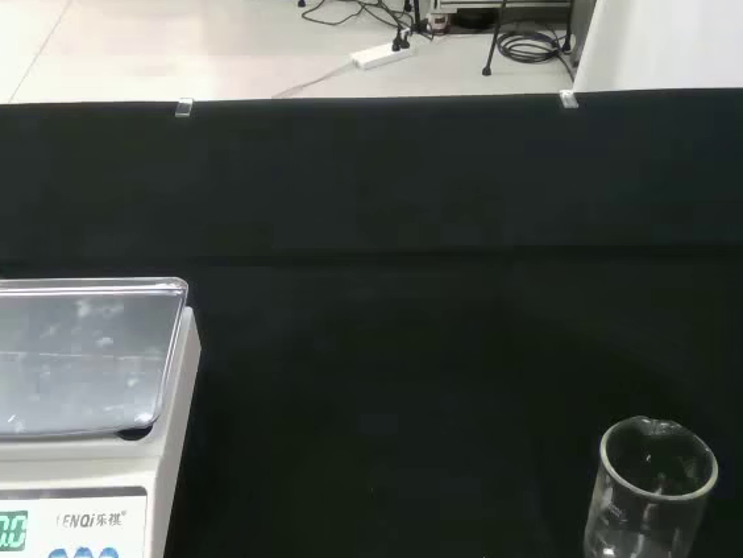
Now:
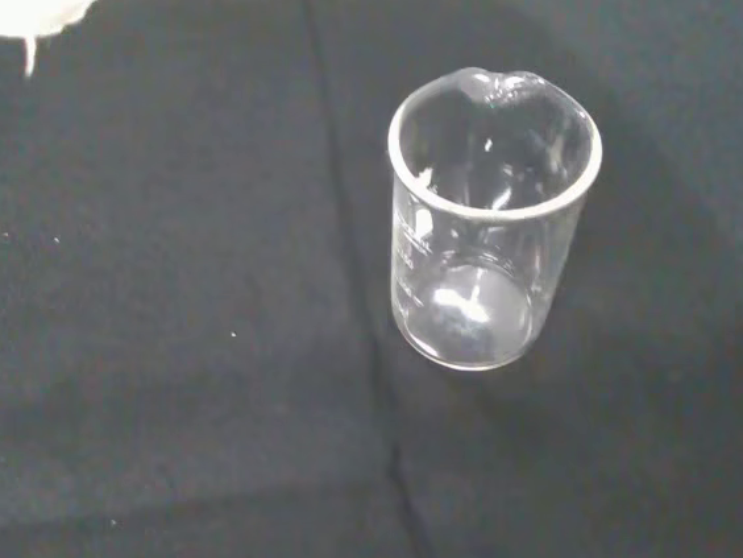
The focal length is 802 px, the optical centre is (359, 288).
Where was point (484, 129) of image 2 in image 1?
[646, 449]
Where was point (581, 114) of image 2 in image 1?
[706, 449]
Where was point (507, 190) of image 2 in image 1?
[660, 487]
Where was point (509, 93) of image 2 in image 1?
[661, 430]
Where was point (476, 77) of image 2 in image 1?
[644, 420]
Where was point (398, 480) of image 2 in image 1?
out of view
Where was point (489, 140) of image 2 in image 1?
[649, 455]
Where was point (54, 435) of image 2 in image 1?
out of view
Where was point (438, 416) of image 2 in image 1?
out of view
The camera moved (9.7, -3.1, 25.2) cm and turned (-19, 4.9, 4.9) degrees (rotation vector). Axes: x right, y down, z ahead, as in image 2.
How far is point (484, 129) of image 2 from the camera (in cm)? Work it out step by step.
Match in image 1: (646, 449)
Lens distortion: small
Corrected for the turn = (646, 449) rotated by (19, -4.9, -4.9) degrees = (570, 158)
Disparity in x = 570 - 484 = 86 px
Pixels from centre = 570 - 359 = 211 px
Depth = (focal length * move right - pixels from centre * move ahead) / disparity = (802 * 9.7 - 211 * 25.2) / 86 = (7779.4 - 5317.2) / 86 = 2462.2 / 86 = 28.6 cm
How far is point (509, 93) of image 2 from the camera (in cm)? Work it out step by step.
Match in image 1: (661, 430)
Lens distortion: small
Corrected for the turn = (661, 430) rotated by (19, -4.9, -4.9) degrees = (584, 139)
Disparity in x = 584 - 509 = 75 px
Pixels from centre = 584 - 359 = 225 px
Depth = (focal length * move right - pixels from centre * move ahead) / disparity = (802 * 9.7 - 225 * 25.2) / 75 = (7779.4 - 5670) / 75 = 2109.4 / 75 = 28.1 cm
